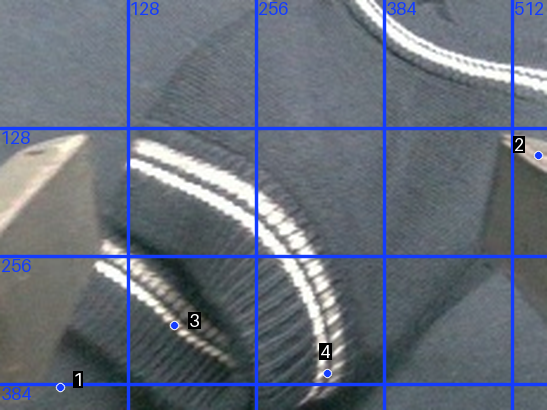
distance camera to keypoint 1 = 10 centimetres.
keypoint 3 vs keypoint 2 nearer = Keypoint 2.
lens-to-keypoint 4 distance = 11 centimetres.
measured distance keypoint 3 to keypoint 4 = 4 centimetres.
